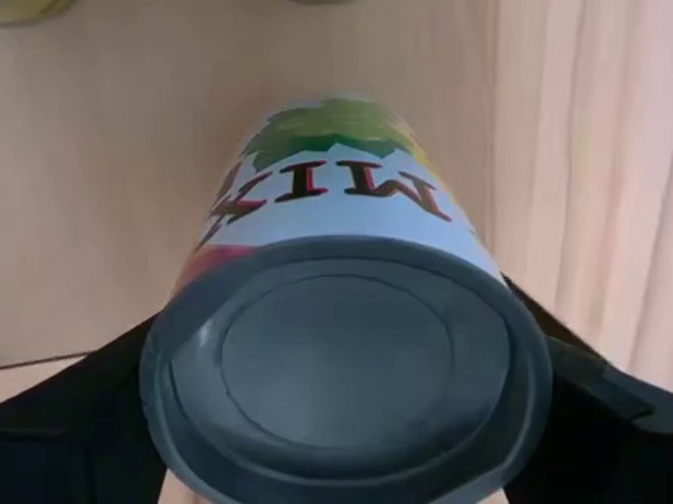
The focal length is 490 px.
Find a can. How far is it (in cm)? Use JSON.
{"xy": [346, 361], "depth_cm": 7.9}
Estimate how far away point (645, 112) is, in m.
0.226
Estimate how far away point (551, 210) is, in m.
0.238
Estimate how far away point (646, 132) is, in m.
0.230
